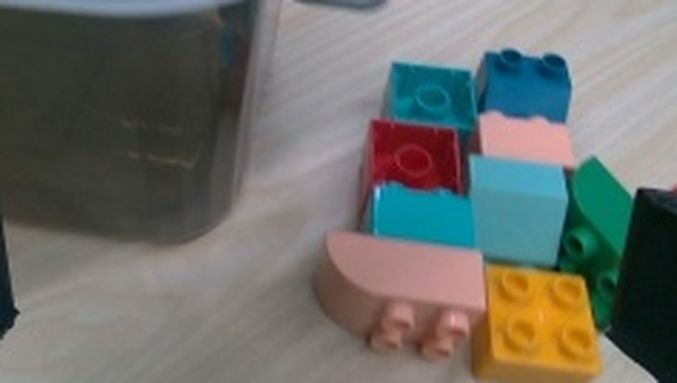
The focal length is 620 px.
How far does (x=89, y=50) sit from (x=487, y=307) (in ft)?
0.456

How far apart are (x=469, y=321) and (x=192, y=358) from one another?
8.6 cm

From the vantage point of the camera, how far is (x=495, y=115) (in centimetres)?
23.2

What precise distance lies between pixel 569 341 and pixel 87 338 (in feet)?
0.489

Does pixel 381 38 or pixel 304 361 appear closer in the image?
pixel 304 361

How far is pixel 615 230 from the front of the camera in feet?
0.681

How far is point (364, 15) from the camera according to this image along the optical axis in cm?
30.4

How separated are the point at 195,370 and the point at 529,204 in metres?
0.120

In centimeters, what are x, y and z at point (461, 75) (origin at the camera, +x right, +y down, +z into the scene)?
(4.8, -4.6, 25.3)

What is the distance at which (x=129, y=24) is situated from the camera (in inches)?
5.02

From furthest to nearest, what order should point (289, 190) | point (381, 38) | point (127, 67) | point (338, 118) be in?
point (381, 38) → point (338, 118) → point (289, 190) → point (127, 67)

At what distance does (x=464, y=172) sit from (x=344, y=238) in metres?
0.055

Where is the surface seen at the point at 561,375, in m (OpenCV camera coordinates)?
(0.065, 0.054, 0.195)

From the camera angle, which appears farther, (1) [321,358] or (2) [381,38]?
(2) [381,38]

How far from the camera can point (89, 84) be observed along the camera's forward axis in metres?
0.145

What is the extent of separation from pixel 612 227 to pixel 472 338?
0.056m

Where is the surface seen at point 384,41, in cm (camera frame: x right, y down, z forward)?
(2.0, -7.0, 29.4)

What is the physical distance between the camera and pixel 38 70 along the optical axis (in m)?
0.141

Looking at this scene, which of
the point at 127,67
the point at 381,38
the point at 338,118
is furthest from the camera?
the point at 381,38

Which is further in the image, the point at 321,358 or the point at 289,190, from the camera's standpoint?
the point at 289,190

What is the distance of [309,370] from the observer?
20.0 centimetres

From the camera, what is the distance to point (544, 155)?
22.3 cm

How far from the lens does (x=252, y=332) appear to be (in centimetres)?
20.4
